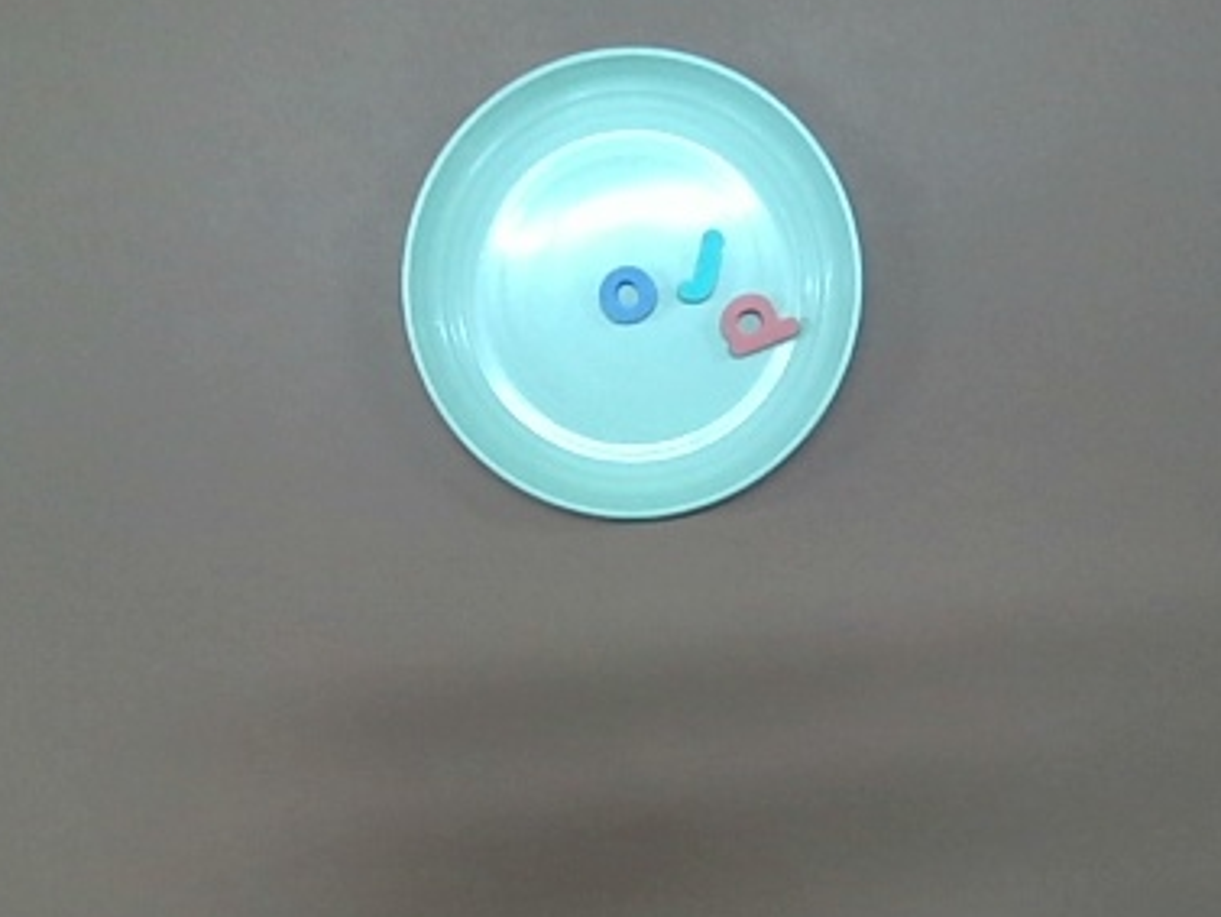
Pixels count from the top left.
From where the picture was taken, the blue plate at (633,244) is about 55.5 centimeters away.
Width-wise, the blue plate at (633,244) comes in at 19.6 centimeters.
